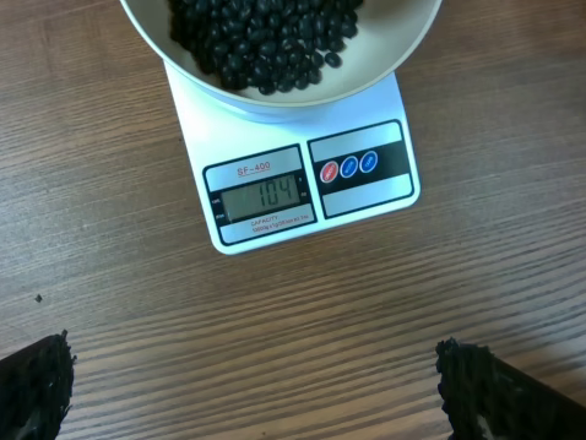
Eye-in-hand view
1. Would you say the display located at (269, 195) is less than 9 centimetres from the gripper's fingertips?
nope
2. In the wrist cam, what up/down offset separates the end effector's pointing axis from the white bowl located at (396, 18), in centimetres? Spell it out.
up by eight centimetres
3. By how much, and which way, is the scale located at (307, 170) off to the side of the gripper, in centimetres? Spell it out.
right by three centimetres
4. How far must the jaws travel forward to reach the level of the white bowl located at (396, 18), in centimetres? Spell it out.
eighteen centimetres
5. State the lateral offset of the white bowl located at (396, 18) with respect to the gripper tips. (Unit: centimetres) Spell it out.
right by seven centimetres
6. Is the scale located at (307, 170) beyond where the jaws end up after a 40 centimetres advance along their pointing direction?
nope
